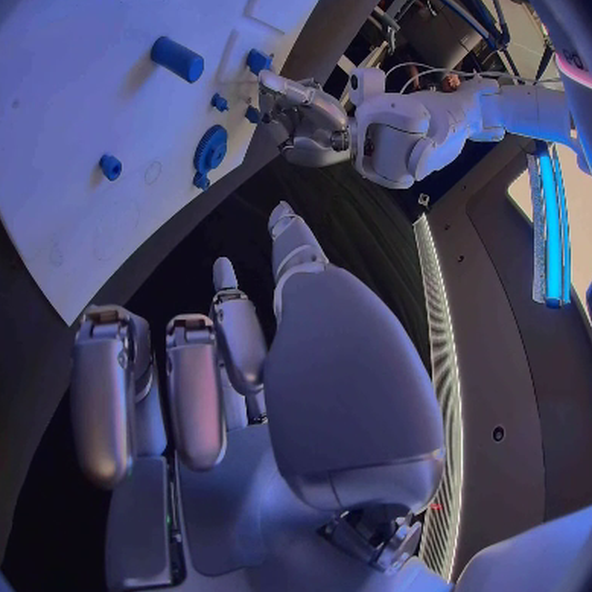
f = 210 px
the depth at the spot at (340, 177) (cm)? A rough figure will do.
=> Depth: 160 centimeters.
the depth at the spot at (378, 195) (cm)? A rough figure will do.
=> Depth: 219 centimeters.
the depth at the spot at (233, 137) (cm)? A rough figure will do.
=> Depth: 29 centimeters.
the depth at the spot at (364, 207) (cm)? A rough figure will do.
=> Depth: 167 centimeters.
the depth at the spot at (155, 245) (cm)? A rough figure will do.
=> Depth: 28 centimeters.
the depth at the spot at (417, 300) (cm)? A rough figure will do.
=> Depth: 171 centimeters.
